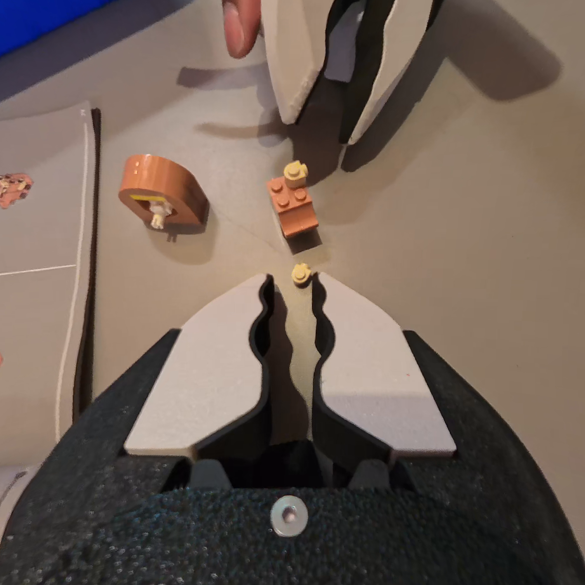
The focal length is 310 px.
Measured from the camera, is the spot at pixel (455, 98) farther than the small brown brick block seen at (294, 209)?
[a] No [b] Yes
b

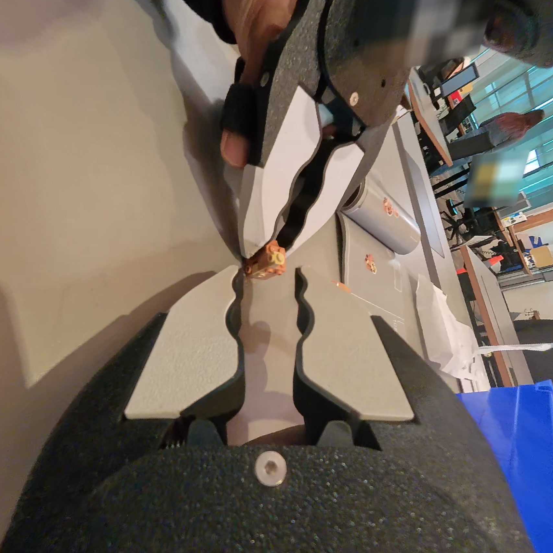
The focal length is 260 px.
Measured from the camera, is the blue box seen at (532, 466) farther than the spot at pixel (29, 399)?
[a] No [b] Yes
b

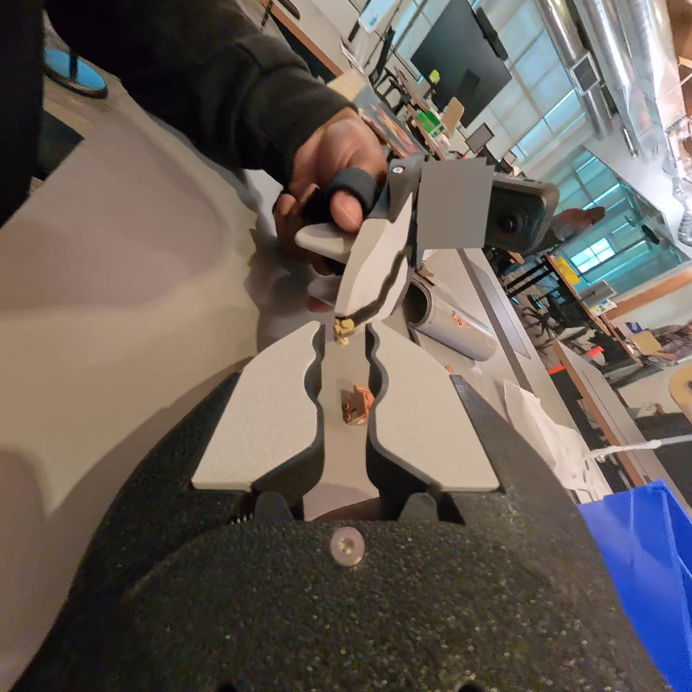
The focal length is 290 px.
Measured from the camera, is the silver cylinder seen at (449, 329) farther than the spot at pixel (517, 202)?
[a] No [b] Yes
b

